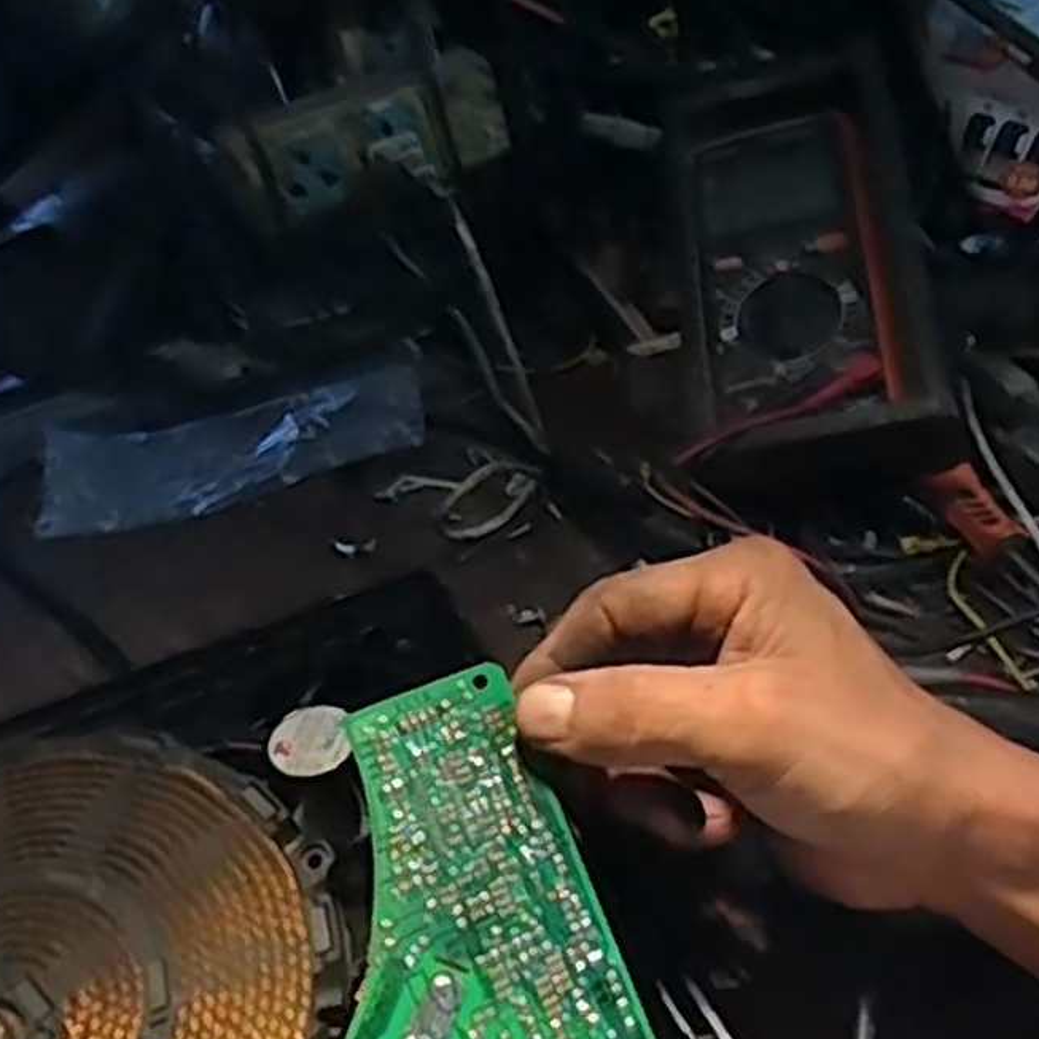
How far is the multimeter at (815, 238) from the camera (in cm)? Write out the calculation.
Opposite edges: (746, 76), (833, 477)
True size ≈ 18.8 cm
Size in the image = sqrt((833 - 746)^2 + (477 - 76)^2) = 410 px
Focal length ≈ 1140 px
Distance from the camera = focal length * true size / size in the image = 1140 * 18.8 / 410 = 52.3 cm
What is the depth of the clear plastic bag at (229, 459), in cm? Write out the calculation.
Opposite edges: (43, 491), (424, 412)
True size ≈ 18.7 cm
Size in the image = sqrt((424 - 43)^2 + (491 - 412)^2) = 389 px
Distance from the camera = focal length * true size / size in the image = 1140 * 18.7 / 389 = 54.8 cm
